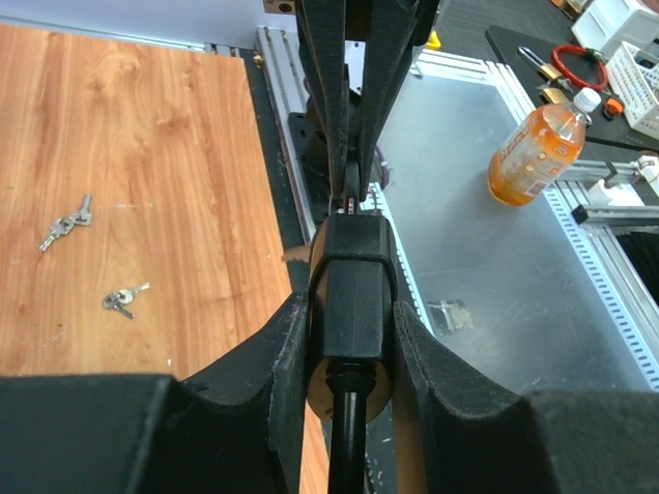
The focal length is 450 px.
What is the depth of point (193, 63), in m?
0.662
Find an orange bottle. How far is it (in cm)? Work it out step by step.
Position in the image: (539, 150)
Endpoints: (493, 196), (596, 93)
Span in the image = √((596 − 493)² + (196 − 93)²) = 146 px
Actual span ≈ 20.6 cm
Depth = focal length × actual span / span in the image = 450 × 20.6 / 146 = 63.5 cm
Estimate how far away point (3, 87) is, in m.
0.524
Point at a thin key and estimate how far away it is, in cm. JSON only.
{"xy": [82, 216], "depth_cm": 47.3}
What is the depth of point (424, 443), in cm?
6.4
